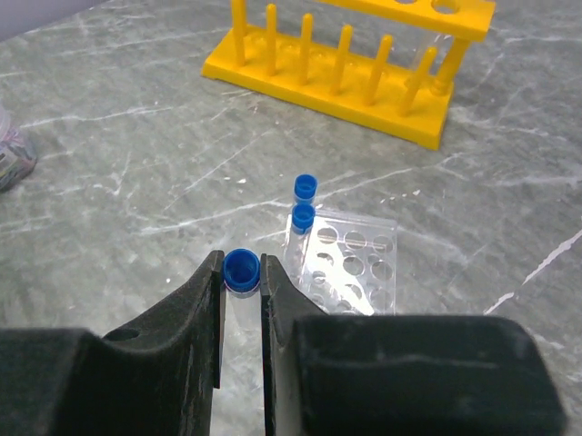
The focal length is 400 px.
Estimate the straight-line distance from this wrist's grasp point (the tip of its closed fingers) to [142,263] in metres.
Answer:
0.171

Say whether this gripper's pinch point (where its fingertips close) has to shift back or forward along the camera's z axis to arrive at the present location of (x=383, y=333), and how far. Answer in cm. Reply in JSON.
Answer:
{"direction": "back", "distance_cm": 11.4}

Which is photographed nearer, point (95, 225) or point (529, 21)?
point (95, 225)

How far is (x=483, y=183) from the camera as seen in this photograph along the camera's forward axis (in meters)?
0.342

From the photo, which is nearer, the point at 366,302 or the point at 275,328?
the point at 275,328

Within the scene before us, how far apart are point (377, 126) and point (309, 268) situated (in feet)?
0.493

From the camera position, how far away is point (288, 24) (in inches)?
17.07

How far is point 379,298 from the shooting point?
28.7 cm

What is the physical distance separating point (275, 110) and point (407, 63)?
0.493ft

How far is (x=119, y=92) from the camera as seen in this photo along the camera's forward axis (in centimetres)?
37.6

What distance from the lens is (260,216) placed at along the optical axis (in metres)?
0.315

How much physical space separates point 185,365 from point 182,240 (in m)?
0.247

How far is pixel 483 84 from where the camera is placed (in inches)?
15.78

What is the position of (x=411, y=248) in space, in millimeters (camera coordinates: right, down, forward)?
(91, 23, 308)

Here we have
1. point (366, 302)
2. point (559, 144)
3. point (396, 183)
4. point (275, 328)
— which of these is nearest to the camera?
point (275, 328)

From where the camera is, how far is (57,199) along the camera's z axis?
313 millimetres

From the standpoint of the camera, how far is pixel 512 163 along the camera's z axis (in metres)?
0.353

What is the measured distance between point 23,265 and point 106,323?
8.5 cm

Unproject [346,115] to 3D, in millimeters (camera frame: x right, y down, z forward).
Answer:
(49, -93, 363)

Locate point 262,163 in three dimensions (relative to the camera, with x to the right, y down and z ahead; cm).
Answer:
(-2.5, -4.8, 34.1)

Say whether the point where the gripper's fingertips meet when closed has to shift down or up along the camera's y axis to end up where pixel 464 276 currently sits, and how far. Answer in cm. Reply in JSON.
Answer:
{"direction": "down", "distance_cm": 2.5}

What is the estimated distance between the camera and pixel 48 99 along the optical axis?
368 mm

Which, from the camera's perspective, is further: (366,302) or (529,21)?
(529,21)

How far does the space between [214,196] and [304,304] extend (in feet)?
0.784

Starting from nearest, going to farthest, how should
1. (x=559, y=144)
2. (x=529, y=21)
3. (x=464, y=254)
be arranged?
1. (x=464, y=254)
2. (x=559, y=144)
3. (x=529, y=21)

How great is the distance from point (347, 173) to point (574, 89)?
0.826 ft

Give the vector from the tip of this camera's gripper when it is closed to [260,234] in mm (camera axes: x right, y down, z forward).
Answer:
(-7, -5, 158)
